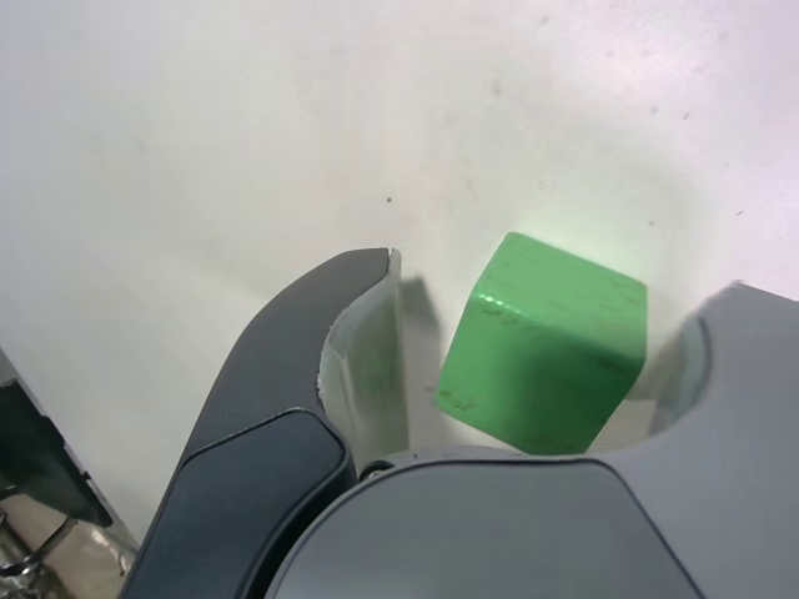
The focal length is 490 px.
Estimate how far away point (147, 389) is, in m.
0.273
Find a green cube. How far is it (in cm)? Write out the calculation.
Location: (544, 345)
Opposite edges: (460, 317), (632, 386)
Apparent span = √((632 − 460)² + (386 − 317)²) = 185 px
Physical span ≈ 4.1 cm
Depth = focal length × physical span / apparent span = 490 × 4.1 / 185 = 10.9 cm
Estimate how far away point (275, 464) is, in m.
0.067
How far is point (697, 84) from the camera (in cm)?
10.7
